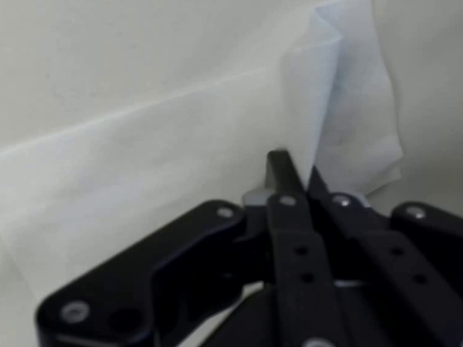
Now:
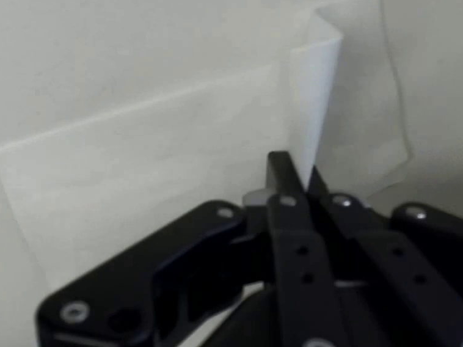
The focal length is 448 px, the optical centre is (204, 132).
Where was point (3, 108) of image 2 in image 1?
[152, 171]
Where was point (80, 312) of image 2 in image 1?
on the gripper
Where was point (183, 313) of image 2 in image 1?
on the gripper
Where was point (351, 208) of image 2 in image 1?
on the gripper
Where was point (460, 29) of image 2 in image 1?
out of view
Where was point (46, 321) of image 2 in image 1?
on the gripper
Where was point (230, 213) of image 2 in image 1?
on the gripper
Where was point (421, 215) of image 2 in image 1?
on the gripper
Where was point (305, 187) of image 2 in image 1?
on the gripper
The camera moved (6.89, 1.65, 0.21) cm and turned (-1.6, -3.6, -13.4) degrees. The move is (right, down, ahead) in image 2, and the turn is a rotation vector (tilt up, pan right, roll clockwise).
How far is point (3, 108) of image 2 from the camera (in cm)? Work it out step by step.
Match in image 1: (152, 171)
Lens distortion: small
Corrected for the turn = (152, 171) rotated by (1.6, 3.6, 13.4) degrees = (174, 149)
Disparity in x = 174 - 3 = 171 px
Pixels from centre = 174 - 204 = -30 px
Depth = (focal length * move right - pixels from centre * move ahead) / disparity = (448 * 6.89 - (-30) * 0.21) / 171 = (3086.72 - (-6.3)) / 171 = 3093.02 / 171 = 18.1 cm
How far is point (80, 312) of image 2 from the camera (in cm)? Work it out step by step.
Match in image 1: it moves with the camera, so can't triangulate
Depth: about 8.5 cm
